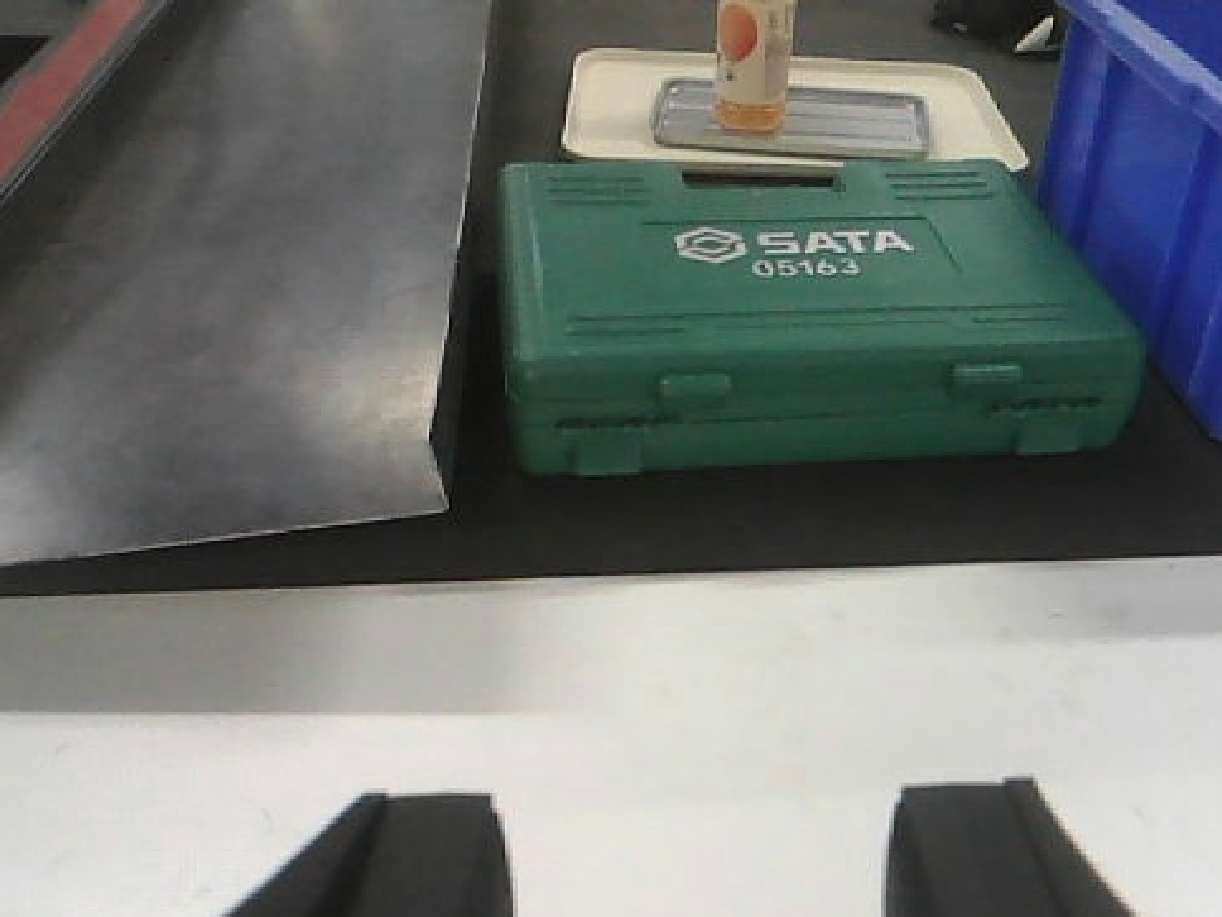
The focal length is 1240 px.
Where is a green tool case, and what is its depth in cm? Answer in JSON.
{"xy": [889, 309], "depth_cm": 68.4}
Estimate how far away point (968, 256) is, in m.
0.736
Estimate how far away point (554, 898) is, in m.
0.512
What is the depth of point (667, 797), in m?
0.556
